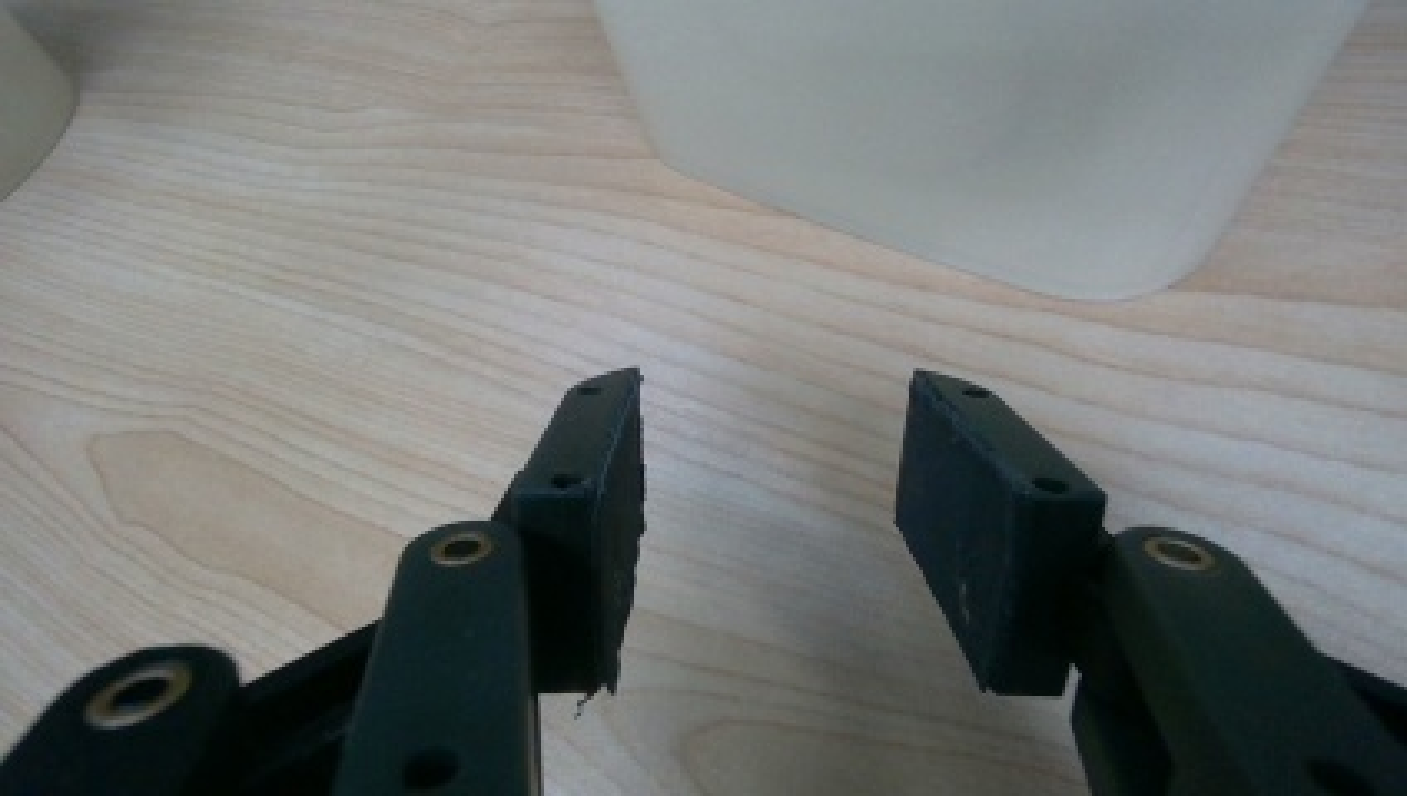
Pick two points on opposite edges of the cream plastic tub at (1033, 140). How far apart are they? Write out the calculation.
Actual span ~ 12.5 cm
Opposite edges: (658, 149), (1272, 149)
Span in pixels = 1272 - 658 = 614 px
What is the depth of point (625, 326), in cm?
16.6
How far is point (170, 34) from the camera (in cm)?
31.0
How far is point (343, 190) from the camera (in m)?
0.220
